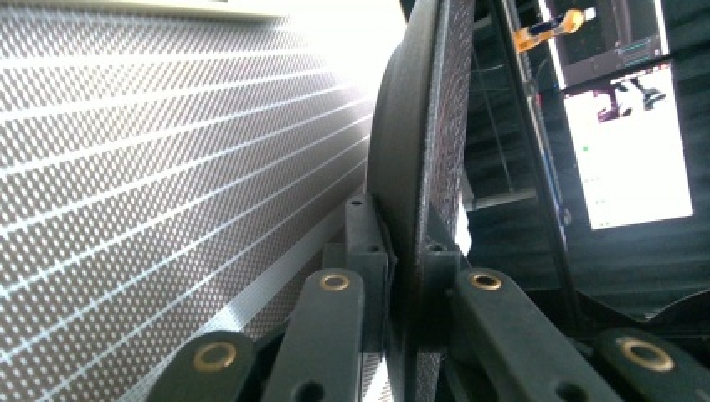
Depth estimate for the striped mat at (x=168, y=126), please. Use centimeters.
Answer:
12.7 centimeters
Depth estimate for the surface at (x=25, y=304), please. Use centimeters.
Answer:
8.5 centimeters
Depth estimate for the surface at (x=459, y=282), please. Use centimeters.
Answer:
7.3 centimeters
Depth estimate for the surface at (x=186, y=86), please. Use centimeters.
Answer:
13.7 centimeters
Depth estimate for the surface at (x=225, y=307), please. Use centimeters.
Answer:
13.4 centimeters
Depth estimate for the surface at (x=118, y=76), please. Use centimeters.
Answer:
11.5 centimeters
